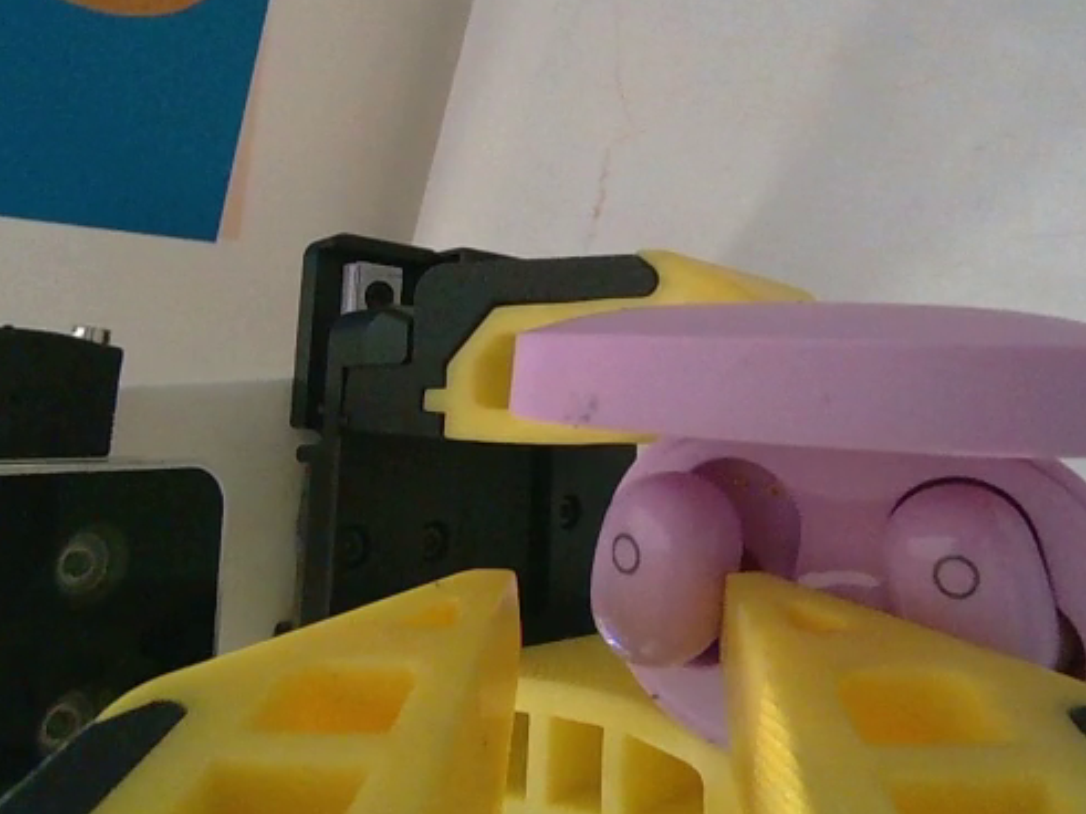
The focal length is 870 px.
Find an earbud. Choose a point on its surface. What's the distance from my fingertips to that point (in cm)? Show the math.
Where the fingertips would meet: pixel (620, 611), depth ≈ 9.4 cm
Earbud: pixel (669, 543), depth ≈ 9.1 cm
Ahead = object depth - fingertip depth = 9.1 - 9.4 = -0.3 cm
Right of the fingertips ≈ 0.5 cm
Down from the fingertips ≈ -0.8 cm
Distance = sqrt(ahead^2 + right^2 + down^2) = sqrt((-0.3)^2 + 0.5^2 + (-0.8)^2) = 1.0 cm
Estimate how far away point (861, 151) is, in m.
0.417
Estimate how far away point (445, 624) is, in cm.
7.8
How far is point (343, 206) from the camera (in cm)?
71.2
